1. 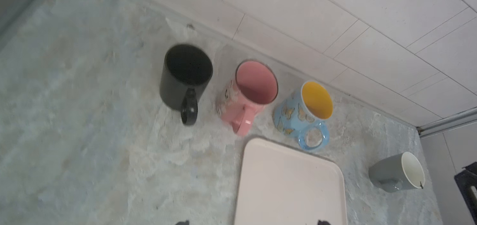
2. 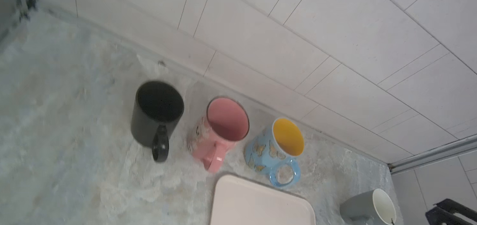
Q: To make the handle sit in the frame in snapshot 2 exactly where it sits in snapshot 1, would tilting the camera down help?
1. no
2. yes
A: 2
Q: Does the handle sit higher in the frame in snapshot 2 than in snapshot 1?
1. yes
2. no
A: 2
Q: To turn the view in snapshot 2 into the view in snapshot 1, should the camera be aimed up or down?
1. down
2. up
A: 1
